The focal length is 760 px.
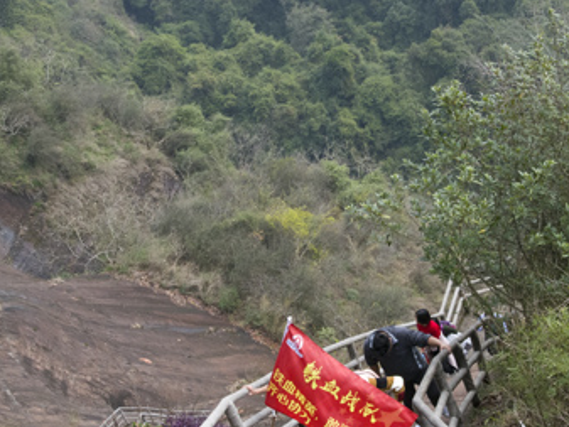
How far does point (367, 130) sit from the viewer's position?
47.0 m

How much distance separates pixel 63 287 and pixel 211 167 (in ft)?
42.4

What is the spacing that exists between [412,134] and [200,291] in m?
23.4

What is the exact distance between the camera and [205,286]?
27693 millimetres

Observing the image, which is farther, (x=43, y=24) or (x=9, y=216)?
(x=43, y=24)

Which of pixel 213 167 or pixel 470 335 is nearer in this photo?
pixel 470 335

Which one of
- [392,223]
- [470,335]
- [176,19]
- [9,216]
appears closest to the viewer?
[470,335]

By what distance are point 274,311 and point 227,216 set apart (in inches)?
235

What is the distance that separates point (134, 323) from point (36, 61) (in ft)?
56.0

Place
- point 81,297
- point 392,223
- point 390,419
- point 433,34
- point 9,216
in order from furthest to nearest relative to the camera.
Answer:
point 433,34 > point 9,216 > point 81,297 > point 392,223 > point 390,419

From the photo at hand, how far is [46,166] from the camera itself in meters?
31.4

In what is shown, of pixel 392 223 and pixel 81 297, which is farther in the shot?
pixel 81 297

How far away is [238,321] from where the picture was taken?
26887 millimetres

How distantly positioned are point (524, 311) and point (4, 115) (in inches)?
996

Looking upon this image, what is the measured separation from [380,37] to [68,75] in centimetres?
2564

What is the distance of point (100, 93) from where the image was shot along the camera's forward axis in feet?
121

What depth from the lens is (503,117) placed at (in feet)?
35.4

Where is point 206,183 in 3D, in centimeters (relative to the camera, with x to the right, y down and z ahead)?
(-341, -132, 3461)

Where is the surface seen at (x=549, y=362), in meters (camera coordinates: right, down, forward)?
(2.47, 1.38, 6.82)

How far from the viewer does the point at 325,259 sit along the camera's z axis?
2935 centimetres

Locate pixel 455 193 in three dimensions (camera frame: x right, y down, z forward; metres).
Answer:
(2.16, -0.26, 9.54)

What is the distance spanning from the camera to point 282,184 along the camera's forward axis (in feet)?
115

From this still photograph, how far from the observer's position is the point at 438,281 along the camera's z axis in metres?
30.7
